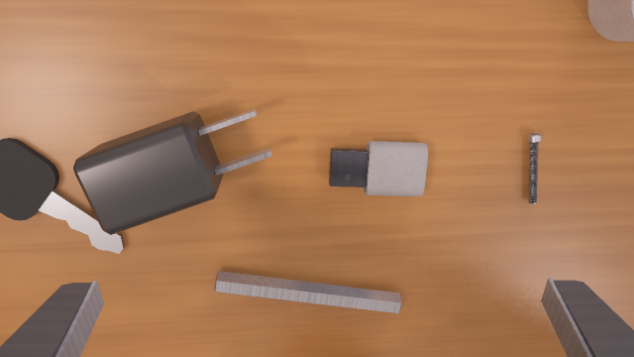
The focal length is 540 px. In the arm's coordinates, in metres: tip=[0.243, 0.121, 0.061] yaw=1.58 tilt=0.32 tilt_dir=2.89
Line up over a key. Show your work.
Key: pixel (39, 192)
Going straight down, the gripper lands at: (303, 196)
Error right in the image ≈ -0.084 m
Error up in the image ≈ 0.005 m
Image right, in the arm's axes = (cos(yaw), sin(yaw)) = (cos(1.58), sin(1.58)) = (-0.009, 1.000)
Image up, in the arm's axes = (-sin(yaw), cos(yaw)) = (-1.000, -0.009)
Move = error right · image right + error up · image up = -0.084 · (-0.009, 1.000) + 0.005 · (-1.000, -0.009) = (-0.004, -0.084) m
New position = tip + move = (0.243, 0.121) + (-0.004, -0.084) = (0.239, 0.037) m
Distance to move = √((-0.004)² + (-0.084)²) = 0.084 m
Already lined up (within 0.02 m)? 0.084 ≥ 0.02, so no
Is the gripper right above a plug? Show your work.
Plug: pixel (156, 171)
Going straight down, the gripper lands at: (303, 196)
Error right in the image ≈ -0.042 m
Error up in the image ≈ 0.017 m
Image right, in the arm's axes = (cos(yaw), sin(yaw)) = (cos(1.58), sin(1.58)) = (-0.009, 1.000)
Image up, in the arm's axes = (-sin(yaw), cos(yaw)) = (-1.000, -0.009)
Move = error right · image right + error up · image up = -0.042 · (-0.009, 1.000) + 0.017 · (-1.000, -0.009) = (-0.017, -0.042) m
New position = tip + move = (0.243, 0.121) + (-0.017, -0.042) = (0.226, 0.079) m
Distance to move = √((-0.017)² + (-0.042)²) = 0.045 m
Lined up (within 0.02 m)? 0.045 ≥ 0.02, so no
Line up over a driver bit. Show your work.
Driver bit: pixel (307, 292)
Going straight down, the gripper lands at: (303, 196)
Error right in the image ≈ 0.001 m
Error up in the image ≈ -0.032 m
Image right, in the arm's axes = (cos(yaw), sin(yaw)) = (cos(1.58), sin(1.58)) = (-0.009, 1.000)
Image up, in the arm's axes = (-sin(yaw), cos(yaw)) = (-1.000, -0.009)
Move = error right · image right + error up · image up = 0.001 · (-0.009, 1.000) + (-0.032) · (-1.000, -0.009) = (0.032, 0.001) m
New position = tip + move = (0.243, 0.121) + (0.032, 0.001) = (0.275, 0.122) m
Distance to move = √(0.032² + 0.001²) = 0.032 m
Already lined up (within 0.02 m)? 0.032 ≥ 0.02, so no
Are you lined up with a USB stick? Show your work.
USB stick: pixel (380, 168)
Going straight down, the gripper lands at: (303, 196)
Error right in the image ≈ 0.025 m
Error up in the image ≈ 0.012 m
Image right, in the arm's axes = (cos(yaw), sin(yaw)) = (cos(1.58), sin(1.58)) = (-0.009, 1.000)
Image up, in the arm's axes = (-sin(yaw), cos(yaw)) = (-1.000, -0.009)
Move = error right · image right + error up · image up = 0.025 · (-0.009, 1.000) + 0.012 · (-1.000, -0.009) = (-0.012, 0.025) m
New position = tip + move = (0.243, 0.121) + (-0.012, 0.025) = (0.231, 0.146) m
Distance to move = √((-0.012)² + 0.025²) = 0.028 m
Lined up (within 0.02 m)? 0.028 ≥ 0.02, so no
